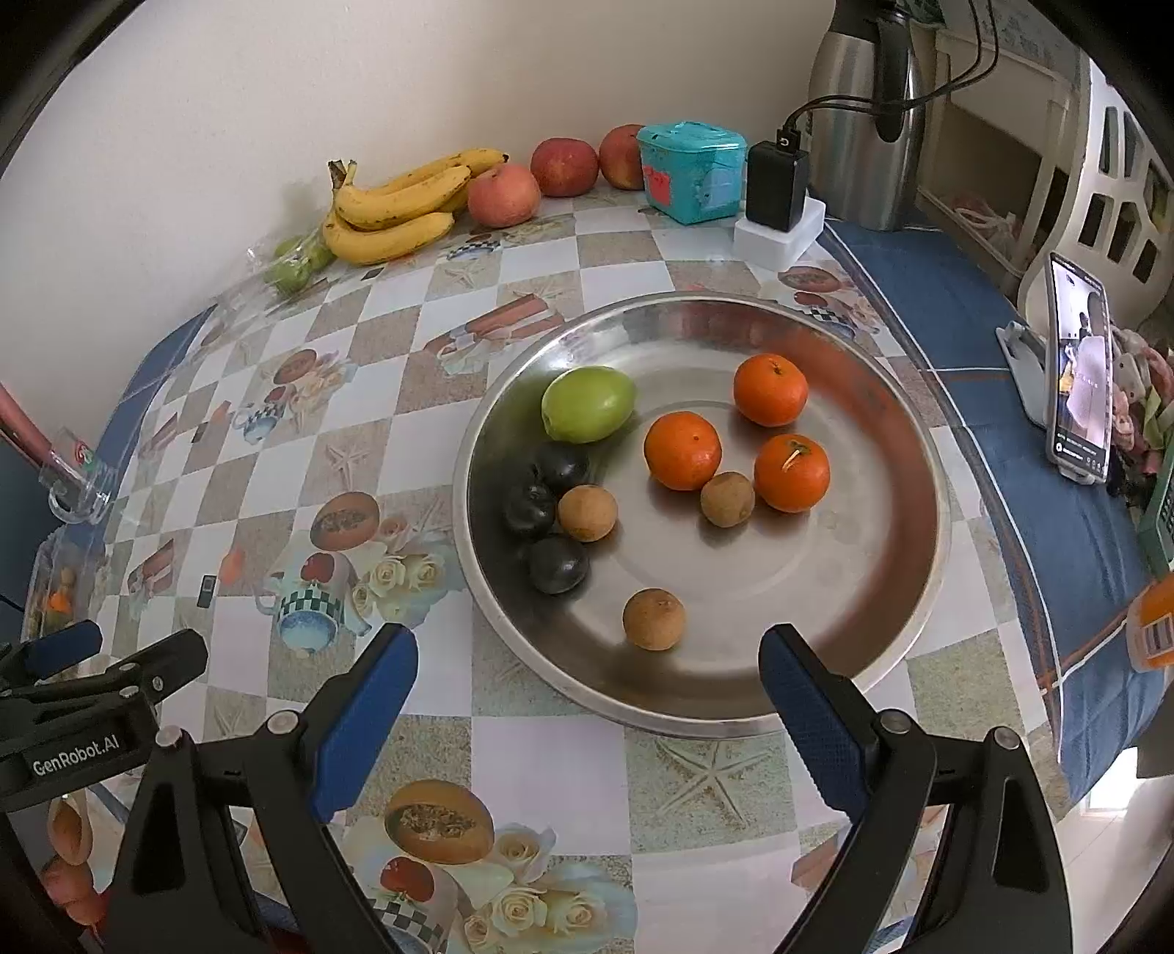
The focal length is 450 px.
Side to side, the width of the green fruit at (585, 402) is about 5cm.
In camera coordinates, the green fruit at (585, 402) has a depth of 22cm.
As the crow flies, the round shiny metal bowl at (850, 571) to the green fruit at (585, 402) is 15cm.
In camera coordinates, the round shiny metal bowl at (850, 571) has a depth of 18cm.
